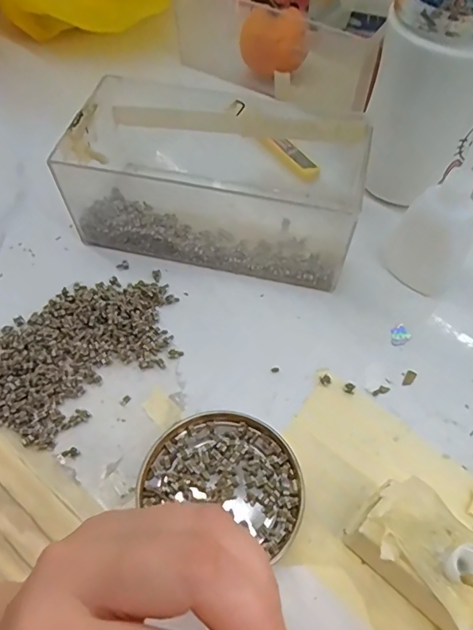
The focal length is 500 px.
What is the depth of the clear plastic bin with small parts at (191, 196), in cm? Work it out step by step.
Edge pixels: (52, 149), (361, 210)
True size ≈ 21.1 cm
Size in pixels = √((361 − 52)² + (210 − 149)²) = 315 px
Depth = focal length × true size ÷ size in pixels = 500 × 21.1 ÷ 315 = 33.5 cm
